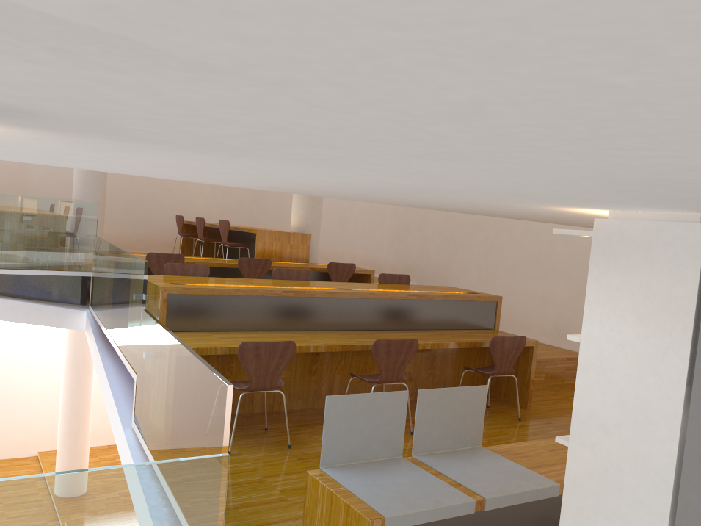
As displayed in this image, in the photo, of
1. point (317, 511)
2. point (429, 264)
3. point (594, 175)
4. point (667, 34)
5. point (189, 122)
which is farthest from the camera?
point (429, 264)

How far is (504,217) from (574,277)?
4184 mm

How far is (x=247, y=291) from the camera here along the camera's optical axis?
15.5 ft

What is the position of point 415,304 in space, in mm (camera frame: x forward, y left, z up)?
(5556, -551, -354)

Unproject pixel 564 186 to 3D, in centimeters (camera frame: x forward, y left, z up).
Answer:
(132, -43, 15)

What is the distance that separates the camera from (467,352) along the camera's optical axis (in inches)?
231

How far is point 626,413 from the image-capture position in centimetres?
186

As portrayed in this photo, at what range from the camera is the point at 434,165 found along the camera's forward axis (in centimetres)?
115

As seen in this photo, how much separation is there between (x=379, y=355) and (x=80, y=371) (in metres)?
5.95

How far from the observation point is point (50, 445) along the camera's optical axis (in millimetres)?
10521

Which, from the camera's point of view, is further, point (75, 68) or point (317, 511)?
point (317, 511)

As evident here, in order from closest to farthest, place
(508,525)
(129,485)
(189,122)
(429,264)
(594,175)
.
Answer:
1. (189,122)
2. (594,175)
3. (129,485)
4. (508,525)
5. (429,264)

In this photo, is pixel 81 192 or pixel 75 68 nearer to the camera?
pixel 75 68

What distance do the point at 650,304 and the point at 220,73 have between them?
160 centimetres

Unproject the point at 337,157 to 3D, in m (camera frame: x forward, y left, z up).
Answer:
(1.16, 0.02, 0.19)

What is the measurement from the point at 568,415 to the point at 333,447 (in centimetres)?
329

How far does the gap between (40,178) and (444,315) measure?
7.35m

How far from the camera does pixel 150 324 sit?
4023 millimetres

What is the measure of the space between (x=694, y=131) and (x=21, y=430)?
11.5 meters

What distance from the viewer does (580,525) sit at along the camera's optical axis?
1978 mm

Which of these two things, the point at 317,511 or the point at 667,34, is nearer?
the point at 667,34

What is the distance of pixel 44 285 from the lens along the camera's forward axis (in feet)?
23.2

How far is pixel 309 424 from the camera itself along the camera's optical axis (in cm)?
463
